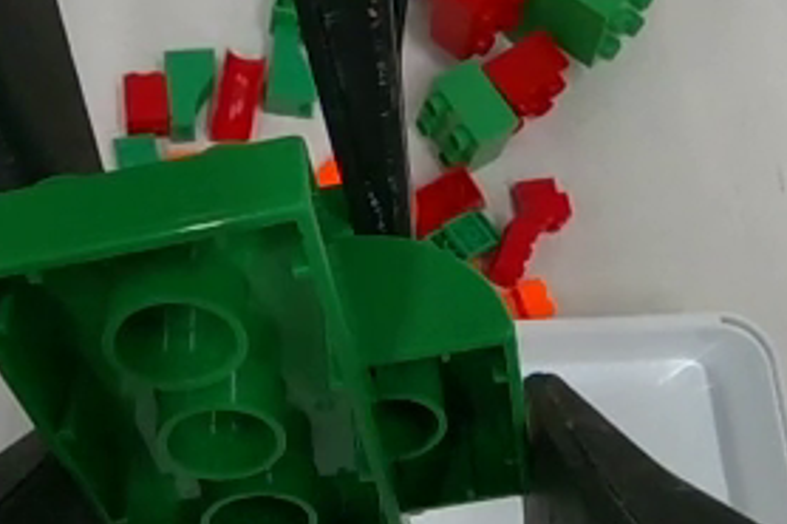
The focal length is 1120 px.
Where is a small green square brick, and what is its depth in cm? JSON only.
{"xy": [185, 66], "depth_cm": 42.1}
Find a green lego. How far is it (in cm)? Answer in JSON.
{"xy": [261, 380], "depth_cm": 11.4}
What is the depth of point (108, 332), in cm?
10.4
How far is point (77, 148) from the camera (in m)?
0.138
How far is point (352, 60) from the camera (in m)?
0.119
